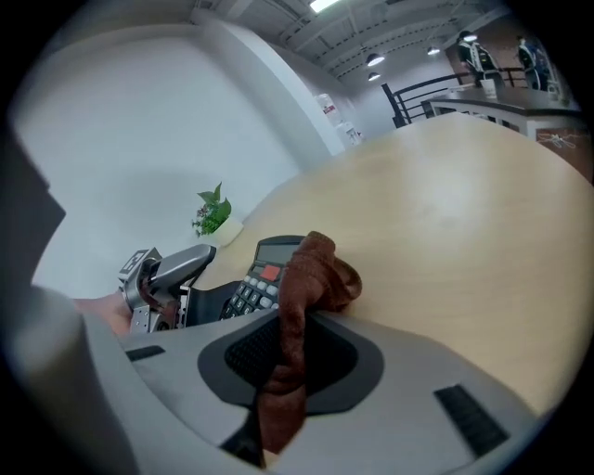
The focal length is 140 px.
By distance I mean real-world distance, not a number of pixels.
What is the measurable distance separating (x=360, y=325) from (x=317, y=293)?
3.7cm

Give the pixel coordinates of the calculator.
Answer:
(256, 277)

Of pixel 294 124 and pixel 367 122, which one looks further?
pixel 367 122

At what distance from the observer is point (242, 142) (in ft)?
2.53

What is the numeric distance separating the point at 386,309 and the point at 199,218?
1.987 feet

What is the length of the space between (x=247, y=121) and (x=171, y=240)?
0.92m

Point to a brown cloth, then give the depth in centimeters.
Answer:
(302, 277), 9.8 centimeters

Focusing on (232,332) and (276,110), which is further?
(276,110)

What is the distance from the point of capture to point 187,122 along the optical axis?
522 millimetres

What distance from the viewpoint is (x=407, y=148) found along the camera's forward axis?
0.24 meters

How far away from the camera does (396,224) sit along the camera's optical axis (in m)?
0.14

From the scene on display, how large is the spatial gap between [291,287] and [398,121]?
187.33 inches

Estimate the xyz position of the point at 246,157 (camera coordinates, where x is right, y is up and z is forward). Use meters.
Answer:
(-0.317, 0.491, 0.783)

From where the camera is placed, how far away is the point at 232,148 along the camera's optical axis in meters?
0.72

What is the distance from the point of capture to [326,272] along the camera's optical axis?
10.4 cm

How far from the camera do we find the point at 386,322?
0.08 metres

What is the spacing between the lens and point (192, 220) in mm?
482

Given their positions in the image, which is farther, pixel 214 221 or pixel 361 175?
pixel 214 221

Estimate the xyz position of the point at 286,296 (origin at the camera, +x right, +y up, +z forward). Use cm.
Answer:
(-0.7, -4.2, 9.3)
